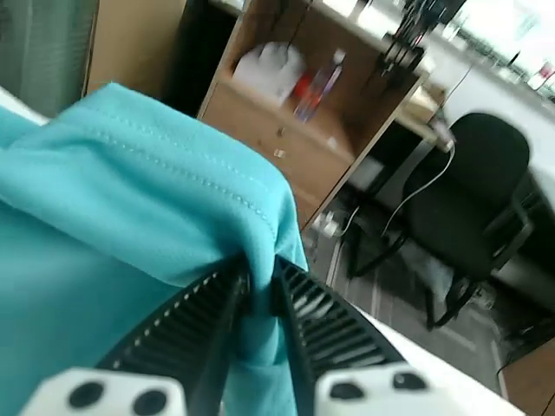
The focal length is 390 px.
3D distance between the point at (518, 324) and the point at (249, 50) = 2.06 metres
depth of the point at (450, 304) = 1.95 metres
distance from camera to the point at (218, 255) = 0.13 metres
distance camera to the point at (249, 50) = 1.40 metres
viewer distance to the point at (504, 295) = 2.29 metres
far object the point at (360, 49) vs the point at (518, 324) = the point at (518, 324)
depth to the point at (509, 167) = 1.83 metres
